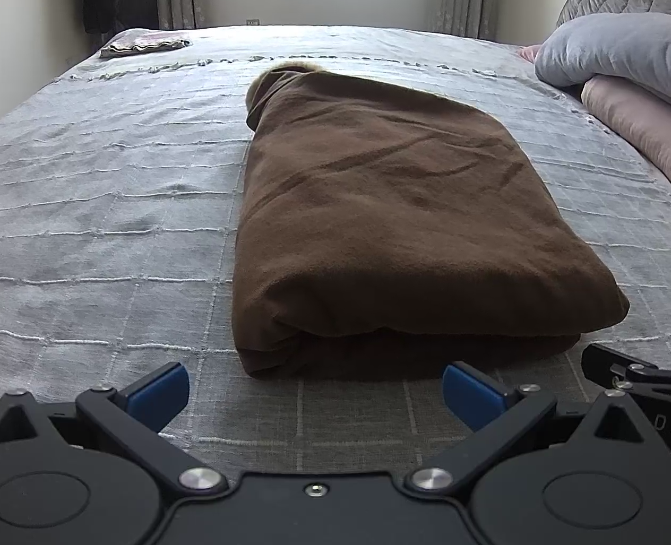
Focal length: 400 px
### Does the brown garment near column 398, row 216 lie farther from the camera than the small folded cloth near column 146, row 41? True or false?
False.

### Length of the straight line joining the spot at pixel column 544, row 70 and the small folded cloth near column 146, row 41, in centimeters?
127.6

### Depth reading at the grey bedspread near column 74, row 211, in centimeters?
37.0

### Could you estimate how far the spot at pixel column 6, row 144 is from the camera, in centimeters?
50.4

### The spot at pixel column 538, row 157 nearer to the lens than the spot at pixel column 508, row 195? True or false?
False.

